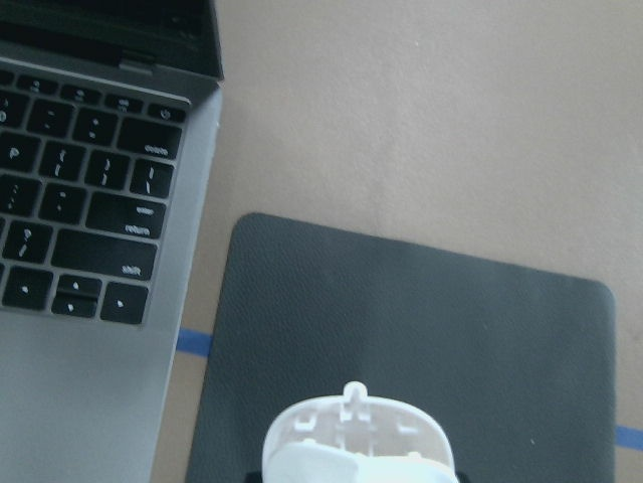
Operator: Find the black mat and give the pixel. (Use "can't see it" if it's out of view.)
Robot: (x=422, y=311)
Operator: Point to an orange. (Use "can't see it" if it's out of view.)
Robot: can't see it
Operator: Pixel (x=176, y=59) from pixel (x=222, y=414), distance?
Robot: Around 161mm, point to point.
